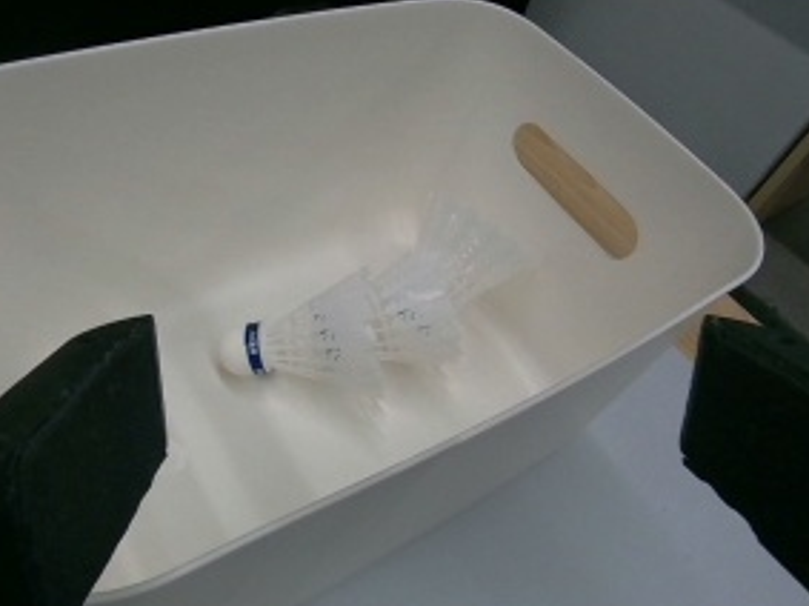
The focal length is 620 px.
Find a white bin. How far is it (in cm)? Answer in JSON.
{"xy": [172, 175], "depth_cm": 27.5}
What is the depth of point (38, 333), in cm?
28.0
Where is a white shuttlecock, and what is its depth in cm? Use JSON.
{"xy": [315, 344], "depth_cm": 29.1}
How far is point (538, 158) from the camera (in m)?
0.299
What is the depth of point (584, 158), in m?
0.277
